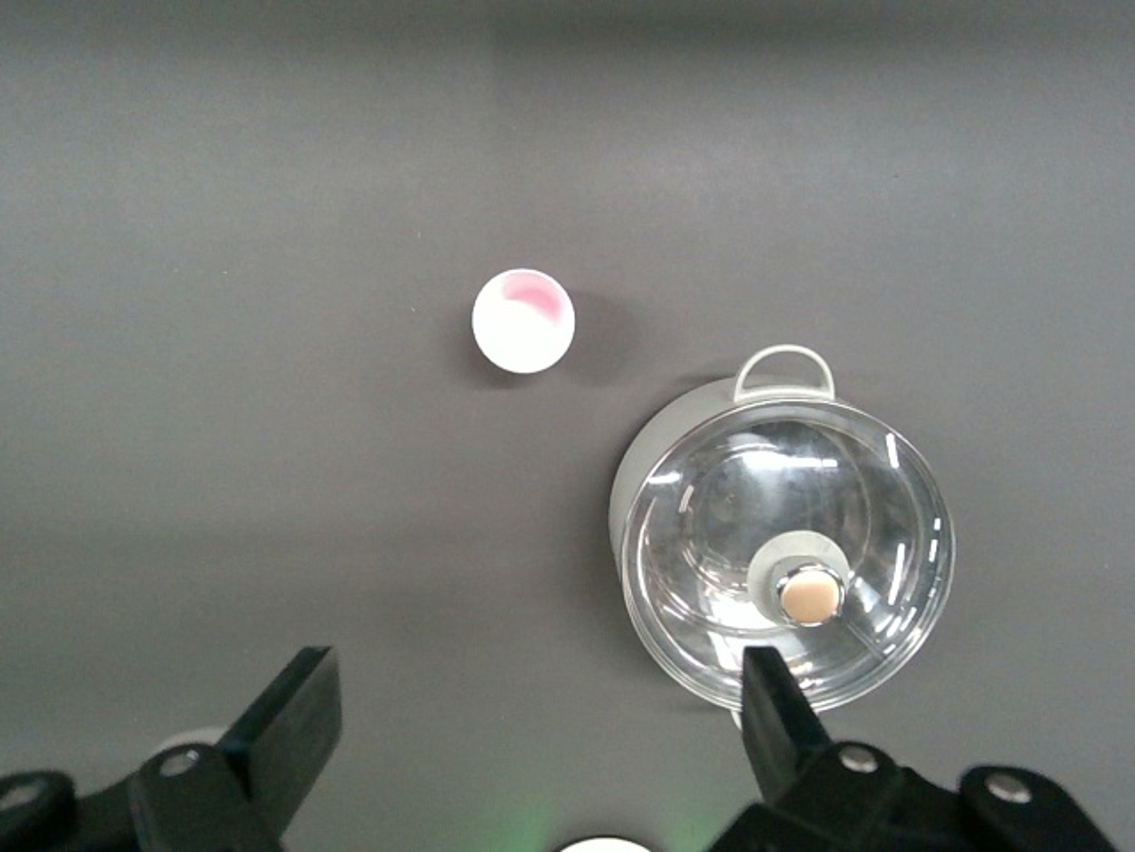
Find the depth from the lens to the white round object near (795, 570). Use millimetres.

438 millimeters

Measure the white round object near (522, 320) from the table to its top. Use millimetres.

68 millimeters

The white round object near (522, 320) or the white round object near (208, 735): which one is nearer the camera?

the white round object near (522, 320)

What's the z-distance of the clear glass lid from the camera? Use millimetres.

515 millimeters

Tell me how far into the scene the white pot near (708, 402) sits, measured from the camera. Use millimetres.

511 millimeters

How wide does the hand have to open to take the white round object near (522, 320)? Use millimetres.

77 millimeters

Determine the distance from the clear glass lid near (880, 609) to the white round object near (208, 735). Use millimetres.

624 millimeters

